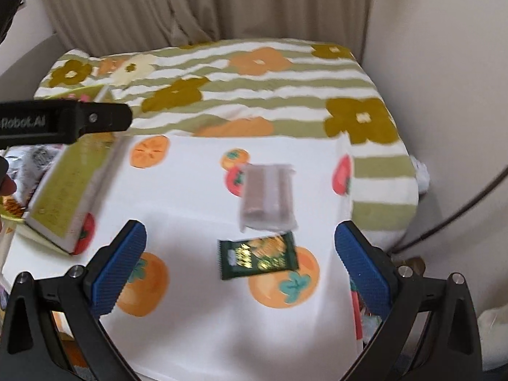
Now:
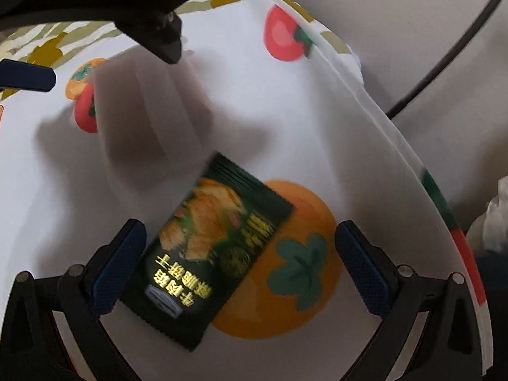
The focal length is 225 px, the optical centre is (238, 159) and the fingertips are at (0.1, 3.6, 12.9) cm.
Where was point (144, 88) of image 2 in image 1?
[267, 190]
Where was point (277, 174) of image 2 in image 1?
[306, 247]
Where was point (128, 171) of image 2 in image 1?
[247, 220]
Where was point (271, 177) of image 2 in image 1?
[302, 246]
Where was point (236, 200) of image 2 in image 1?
[283, 248]
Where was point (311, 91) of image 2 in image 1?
[339, 215]
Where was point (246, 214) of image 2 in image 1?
[281, 255]
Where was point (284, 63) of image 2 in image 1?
[335, 194]
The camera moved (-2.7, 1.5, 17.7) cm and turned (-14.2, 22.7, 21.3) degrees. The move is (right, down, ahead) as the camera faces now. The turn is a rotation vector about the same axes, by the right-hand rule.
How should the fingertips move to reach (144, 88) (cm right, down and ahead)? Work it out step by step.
Match in image 1: (267, 190)
Lens distortion: too large to triangulate
Depth by eye ≈ 11.5 cm
Right of the camera ≈ -5.3 cm
Down from the camera ≈ -4.1 cm
From the fingertips = (right, down, depth) - fingertips = (-5.3, -4.1, 11.5) - (0.1, 3.6, 12.9) = (-5.4, -7.7, -1.4) cm
If I closed now, would that point be between the fingertips? no
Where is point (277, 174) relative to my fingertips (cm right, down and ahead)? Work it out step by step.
Match in image 1: (306, 247)
Lens distortion: too large to triangulate
Depth by eye ≈ 12.9 cm
Right of the camera = (x - centre x) · depth / focal length = (277 - 238) · 12.9 / 225 = 2.2 cm
Down from the camera = (y - centre y) · depth / focal length = (174 - 159) · 12.9 / 225 = 0.9 cm
From the fingertips = (right, down, depth) - fingertips = (2.2, 0.9, 12.9) - (0.1, 3.6, 12.9) = (2.1, -2.7, 0.0) cm
If I closed now, would that point be between the fingertips? no
